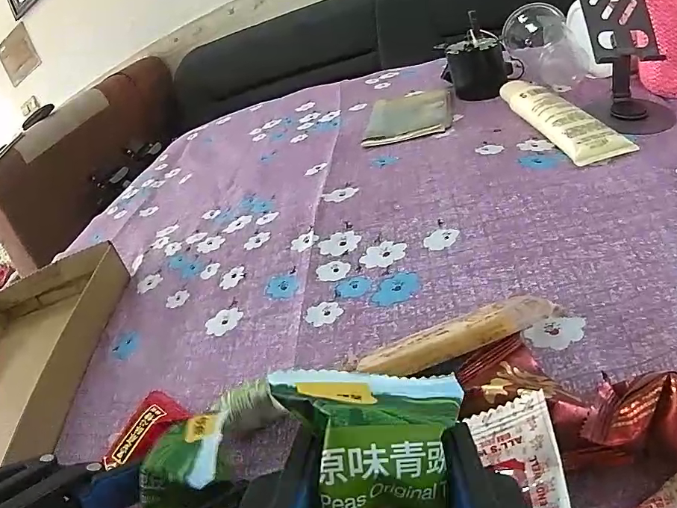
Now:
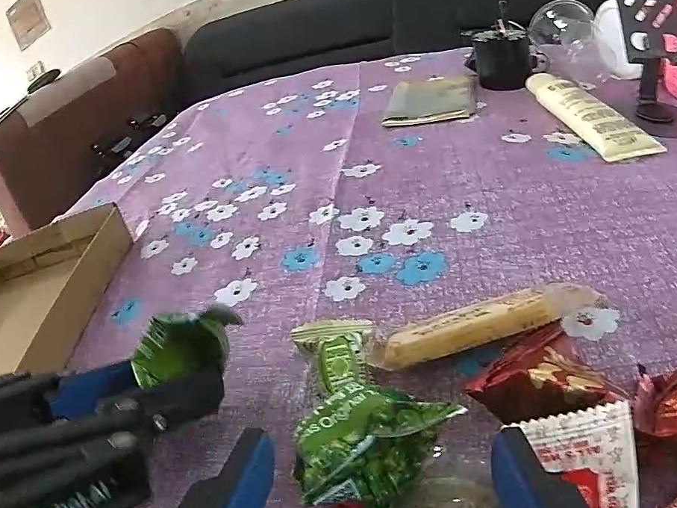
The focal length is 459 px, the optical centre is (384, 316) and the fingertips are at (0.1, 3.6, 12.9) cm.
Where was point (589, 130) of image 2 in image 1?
[560, 135]
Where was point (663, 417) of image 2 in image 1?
[615, 427]
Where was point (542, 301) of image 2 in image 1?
[499, 316]
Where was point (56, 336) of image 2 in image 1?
[61, 373]
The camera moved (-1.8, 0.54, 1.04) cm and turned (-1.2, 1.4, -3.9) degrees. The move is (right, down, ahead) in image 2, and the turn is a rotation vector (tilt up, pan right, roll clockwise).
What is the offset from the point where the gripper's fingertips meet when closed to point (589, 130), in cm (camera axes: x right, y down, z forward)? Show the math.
Same point in image 1: (560, 135)
Lens distortion: too large to triangulate
Estimated depth ≈ 28.1 cm
Right of the camera ≈ 14.4 cm
Down from the camera ≈ -13.1 cm
From the fingertips = (right, down, depth) - fingertips = (14.4, -13.1, 28.1) - (0.1, 3.6, 12.9) = (14.3, -16.7, 15.2) cm
Between the fingers? no
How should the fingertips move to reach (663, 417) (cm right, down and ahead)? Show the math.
Same point in image 1: (615, 427)
Lens distortion: too large to triangulate
Estimated depth ≈ 11.6 cm
Right of the camera ≈ 8.3 cm
Down from the camera ≈ 3.0 cm
From the fingertips = (right, down, depth) - fingertips = (8.3, 3.0, 11.6) - (0.1, 3.6, 12.9) = (8.2, -0.6, -1.3) cm
Between the fingers? no
